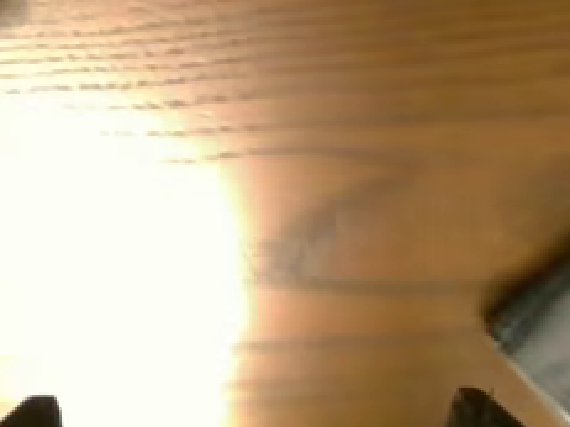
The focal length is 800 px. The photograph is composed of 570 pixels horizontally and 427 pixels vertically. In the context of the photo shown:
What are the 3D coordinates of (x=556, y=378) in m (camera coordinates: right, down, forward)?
(0.098, 0.060, 0.300)

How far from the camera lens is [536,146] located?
0.274m

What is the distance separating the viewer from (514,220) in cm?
28.8

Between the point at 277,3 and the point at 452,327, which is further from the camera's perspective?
the point at 452,327

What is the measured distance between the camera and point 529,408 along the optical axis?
336 mm

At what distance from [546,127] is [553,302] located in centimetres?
6.6

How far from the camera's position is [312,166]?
26.5 centimetres

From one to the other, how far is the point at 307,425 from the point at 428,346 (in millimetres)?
58

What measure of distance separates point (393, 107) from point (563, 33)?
0.192 ft

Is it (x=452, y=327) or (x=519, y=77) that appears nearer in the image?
(x=519, y=77)

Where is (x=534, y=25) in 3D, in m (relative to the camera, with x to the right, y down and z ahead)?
(0.078, -0.059, 0.252)

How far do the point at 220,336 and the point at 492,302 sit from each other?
10.2 centimetres

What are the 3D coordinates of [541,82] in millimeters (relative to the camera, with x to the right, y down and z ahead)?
(83, -43, 263)

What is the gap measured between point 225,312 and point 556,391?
0.125 m

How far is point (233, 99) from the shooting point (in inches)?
9.80

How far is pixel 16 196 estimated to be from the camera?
0.834 ft

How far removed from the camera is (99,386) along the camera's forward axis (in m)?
0.297

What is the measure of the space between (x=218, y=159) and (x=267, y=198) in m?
0.022

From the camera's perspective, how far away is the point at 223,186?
0.865 feet

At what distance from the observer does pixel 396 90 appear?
0.841 ft
